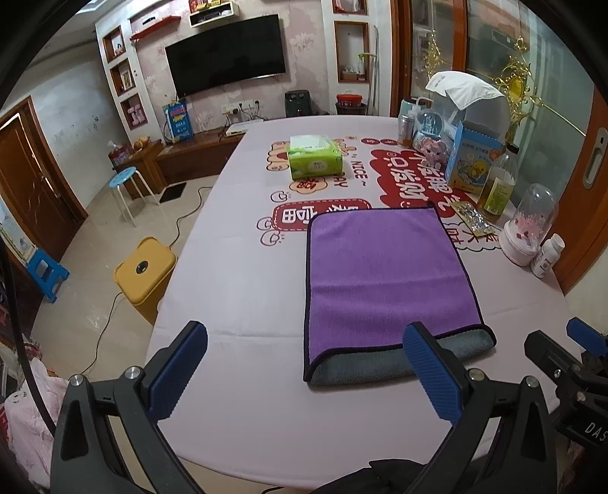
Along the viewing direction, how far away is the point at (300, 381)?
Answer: ~28.5 cm
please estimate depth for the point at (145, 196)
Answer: ~209.8 cm
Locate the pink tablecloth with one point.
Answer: (243, 274)
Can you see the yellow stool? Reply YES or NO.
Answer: YES
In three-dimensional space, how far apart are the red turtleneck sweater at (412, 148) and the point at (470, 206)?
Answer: not found
